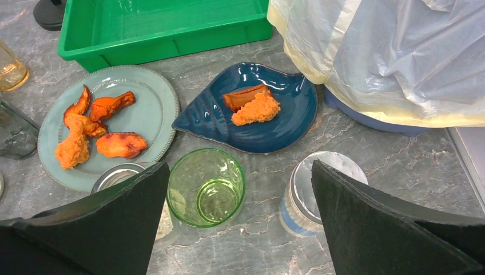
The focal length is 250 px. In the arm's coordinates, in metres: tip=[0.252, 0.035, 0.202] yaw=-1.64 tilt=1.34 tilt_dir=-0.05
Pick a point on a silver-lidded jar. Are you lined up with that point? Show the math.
Silver-lidded jar: pixel (298, 209)
Where the gripper would land if lowered straight down: (252, 216)
Gap right in the picture ~ 0.042 m
Gap up in the picture ~ -0.015 m, after correcting for the viewing angle (in raw pixels, the point is above the landing spot)
Picture right, in the arm's axes = (cos(yaw), sin(yaw)) = (cos(-1.64), sin(-1.64)) = (-0.069, -0.998)
Picture up, in the arm's axes = (-sin(yaw), cos(yaw)) = (0.998, -0.069)
Move = gap right * picture right + gap up * picture up = 0.042 * (-0.069, -0.998) + (-0.015) * (0.998, -0.069) = (-0.018, -0.041) m
Goal = tip + move = (0.252, 0.035) + (-0.018, -0.041) = (0.234, -0.006) m
Distance to move = sqrt((-0.018)**2 + (-0.041)**2) = 0.045 m
Lined up (within 0.02 m)? 0.045 >= 0.02, so no
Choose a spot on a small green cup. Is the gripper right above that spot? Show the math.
Small green cup: pixel (207, 180)
Where the gripper would land if lowered straight down: (252, 216)
Gap right in the picture ~ -0.058 m
Gap up in the picture ~ 0.044 m
Picture right, in the arm's axes = (cos(yaw), sin(yaw)) = (cos(-1.64), sin(-1.64)) = (-0.069, -0.998)
Picture up, in the arm's axes = (-sin(yaw), cos(yaw)) = (0.998, -0.069)
Move = gap right * picture right + gap up * picture up = -0.058 * (-0.069, -0.998) + 0.044 * (0.998, -0.069) = (0.048, 0.055) m
Goal = tip + move = (0.252, 0.035) + (0.048, 0.055) = (0.300, 0.090) m
Distance to move = sqrt(0.048**2 + 0.055**2) = 0.073 m
Lined up (within 0.02 m)? 0.073 >= 0.02, so no
